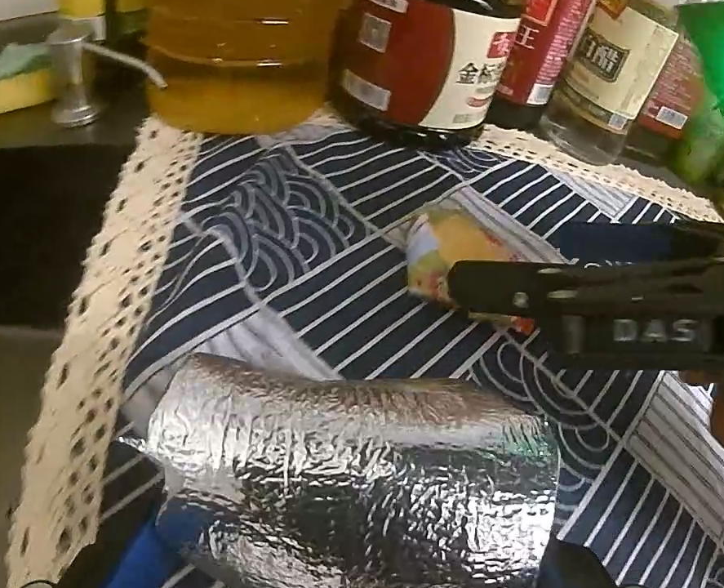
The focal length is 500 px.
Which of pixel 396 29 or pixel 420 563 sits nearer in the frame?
pixel 420 563

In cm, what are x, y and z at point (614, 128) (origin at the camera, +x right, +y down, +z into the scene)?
(17.7, -12.2, 31.4)

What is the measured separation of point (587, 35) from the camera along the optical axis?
0.288 m

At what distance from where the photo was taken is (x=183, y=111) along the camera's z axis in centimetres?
26.6

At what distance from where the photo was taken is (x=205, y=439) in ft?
0.304

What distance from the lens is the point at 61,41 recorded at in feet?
0.758

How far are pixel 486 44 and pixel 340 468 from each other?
24.4 cm

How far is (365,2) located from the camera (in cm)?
24.8

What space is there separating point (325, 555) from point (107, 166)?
27.0 centimetres

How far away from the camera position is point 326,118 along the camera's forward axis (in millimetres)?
305

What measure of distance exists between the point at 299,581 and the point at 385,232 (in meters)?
0.186

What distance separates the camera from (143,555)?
82mm

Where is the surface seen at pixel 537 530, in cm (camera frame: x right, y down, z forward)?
(3.4, 4.4, 8.4)

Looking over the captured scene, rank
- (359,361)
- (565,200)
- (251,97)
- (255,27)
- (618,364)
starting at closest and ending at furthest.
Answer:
1. (618,364)
2. (359,361)
3. (255,27)
4. (251,97)
5. (565,200)

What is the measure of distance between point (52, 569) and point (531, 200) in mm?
301

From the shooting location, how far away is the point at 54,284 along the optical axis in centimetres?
33.9

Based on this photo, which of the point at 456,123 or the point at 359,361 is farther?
the point at 456,123

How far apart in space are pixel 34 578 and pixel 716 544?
0.918 feet

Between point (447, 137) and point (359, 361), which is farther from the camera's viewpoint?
point (447, 137)

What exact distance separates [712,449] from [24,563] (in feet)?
0.996

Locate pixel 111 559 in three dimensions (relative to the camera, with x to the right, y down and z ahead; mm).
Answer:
(-46, 47, 75)

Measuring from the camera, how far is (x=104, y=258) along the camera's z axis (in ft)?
0.662

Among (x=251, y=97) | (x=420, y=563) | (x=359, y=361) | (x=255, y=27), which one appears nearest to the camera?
(x=420, y=563)
